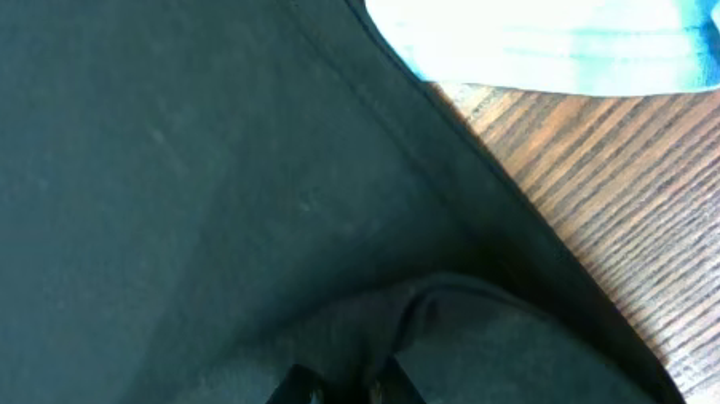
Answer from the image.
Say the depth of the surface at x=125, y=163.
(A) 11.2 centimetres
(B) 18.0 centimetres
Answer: B
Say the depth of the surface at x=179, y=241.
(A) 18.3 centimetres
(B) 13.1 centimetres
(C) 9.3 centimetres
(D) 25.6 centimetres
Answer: A
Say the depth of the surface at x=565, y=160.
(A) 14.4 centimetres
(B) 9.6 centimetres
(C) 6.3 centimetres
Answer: A
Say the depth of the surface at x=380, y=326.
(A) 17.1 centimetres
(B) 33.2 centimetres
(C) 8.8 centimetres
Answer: A
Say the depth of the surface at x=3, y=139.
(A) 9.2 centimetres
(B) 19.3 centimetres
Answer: B
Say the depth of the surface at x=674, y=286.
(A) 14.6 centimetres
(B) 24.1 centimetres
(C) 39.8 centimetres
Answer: A
